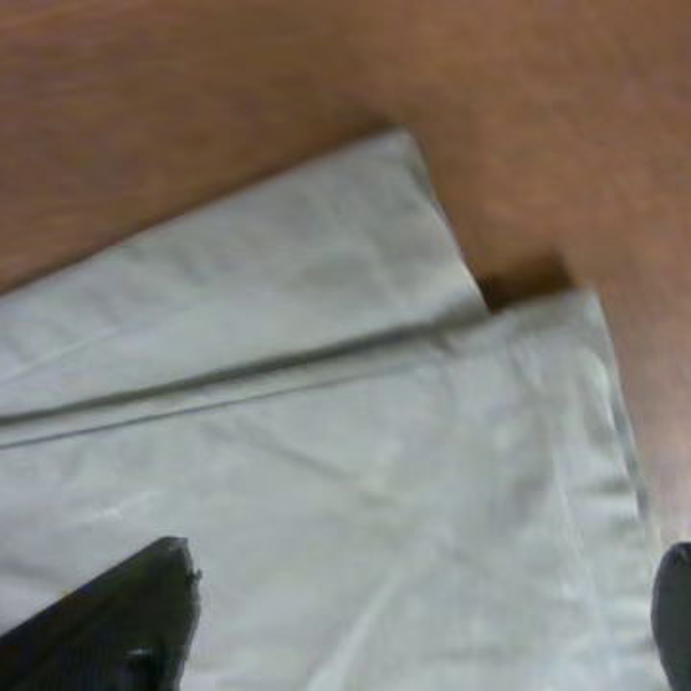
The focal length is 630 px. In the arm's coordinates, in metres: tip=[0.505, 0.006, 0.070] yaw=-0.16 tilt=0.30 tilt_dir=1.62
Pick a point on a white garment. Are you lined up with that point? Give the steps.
White garment: pixel (388, 480)
Where the gripper would land: (443, 431)
Gap right in the image ≈ -0.015 m
Gap up in the image ≈ -0.015 m
Image right, in the arm's axes = (cos(yaw), sin(yaw)) = (cos(-0.16), sin(-0.16)) = (0.987, -0.159)
Image up, in the arm's axes = (-sin(yaw), cos(yaw)) = (0.159, 0.987)
Move = gap right × image right + gap up × image up = -0.015 × (0.987, -0.159) + (-0.015) × (0.159, 0.987) = (-0.017, -0.012) m
Target = tip + move = (0.505, 0.006) + (-0.017, -0.012) = (0.488, -0.006) m
Length of the move = √((-0.017)² + (-0.012)²) = 0.021 m
Lined up (within 0.02 m)? 0.021 ≥ 0.02, so no
